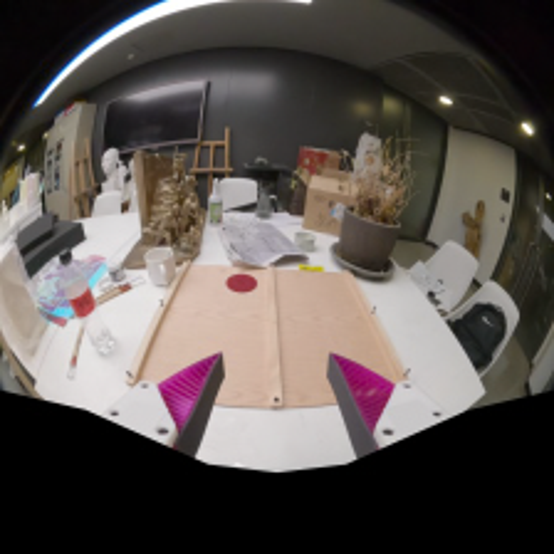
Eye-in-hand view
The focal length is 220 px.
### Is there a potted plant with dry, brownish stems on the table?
Yes, there is.

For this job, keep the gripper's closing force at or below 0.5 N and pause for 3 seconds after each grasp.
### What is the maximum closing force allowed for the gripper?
The maximum closing force allowed is 0.5 N.

### What distance separates the cup @ (159, 263) from the camera? (Unit: m)
It's roughly 0.52 metres from the lens.

### Work out how far pixel (307, 419) is from the camera's viewpoint. (Unit: m)
Around 0.31 metres.

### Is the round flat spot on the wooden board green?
No, it's red.

### is the camera less than 1 metre away from pixel (255, 142)
True or false?
false

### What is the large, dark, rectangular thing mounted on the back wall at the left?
It looks like a wall-mounted screen or television.

